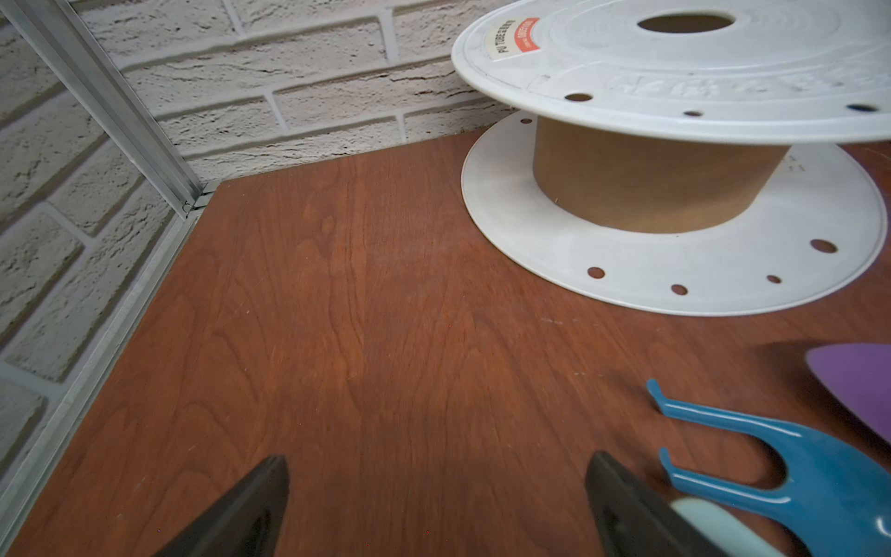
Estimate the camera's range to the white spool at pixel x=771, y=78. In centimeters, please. The camera is 14.9 centimeters from the white spool at pixel x=771, y=78.
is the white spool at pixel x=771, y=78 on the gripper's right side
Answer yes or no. yes
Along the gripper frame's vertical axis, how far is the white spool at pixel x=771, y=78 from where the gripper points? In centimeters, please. Approximately 10.4 centimeters up.
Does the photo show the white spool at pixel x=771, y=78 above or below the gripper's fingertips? The white spool at pixel x=771, y=78 appears above the gripper's fingertips in the photo.
